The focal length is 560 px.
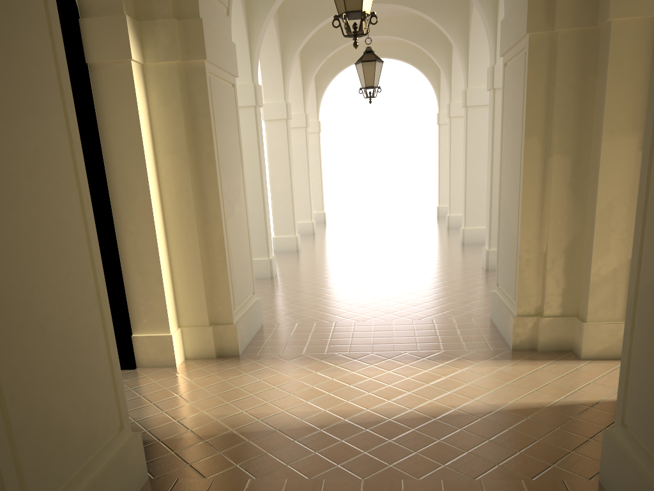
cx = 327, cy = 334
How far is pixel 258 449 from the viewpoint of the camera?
4924 mm

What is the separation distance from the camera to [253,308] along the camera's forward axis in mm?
8257

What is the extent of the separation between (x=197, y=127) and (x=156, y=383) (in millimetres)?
3071

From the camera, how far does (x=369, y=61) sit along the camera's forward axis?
9236 mm

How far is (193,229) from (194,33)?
219cm

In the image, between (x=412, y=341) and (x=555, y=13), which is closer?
(x=555, y=13)

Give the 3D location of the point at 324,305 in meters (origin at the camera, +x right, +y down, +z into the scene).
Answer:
(-0.05, -0.52, 9.78)

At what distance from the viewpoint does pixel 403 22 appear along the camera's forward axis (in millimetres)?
17528

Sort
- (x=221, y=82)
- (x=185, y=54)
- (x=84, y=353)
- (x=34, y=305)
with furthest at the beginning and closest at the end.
(x=221, y=82), (x=185, y=54), (x=84, y=353), (x=34, y=305)

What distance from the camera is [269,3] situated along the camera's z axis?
10870 mm

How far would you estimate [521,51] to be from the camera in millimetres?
6471

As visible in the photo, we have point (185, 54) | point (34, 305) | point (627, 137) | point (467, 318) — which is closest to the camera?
point (34, 305)

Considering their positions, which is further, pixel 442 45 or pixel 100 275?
pixel 442 45

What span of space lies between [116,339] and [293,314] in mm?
3102

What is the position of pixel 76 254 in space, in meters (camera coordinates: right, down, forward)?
(-1.64, -0.52, 3.67)

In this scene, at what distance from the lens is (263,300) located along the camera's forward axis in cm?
1037

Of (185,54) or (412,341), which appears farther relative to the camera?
(412,341)

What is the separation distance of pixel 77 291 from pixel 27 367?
2.30ft

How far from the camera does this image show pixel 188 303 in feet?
23.6

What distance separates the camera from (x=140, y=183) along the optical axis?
21.4 ft

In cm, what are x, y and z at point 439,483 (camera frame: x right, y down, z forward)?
(85, 113, 425)

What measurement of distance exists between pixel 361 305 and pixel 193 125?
4.16m

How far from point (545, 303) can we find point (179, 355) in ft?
15.1
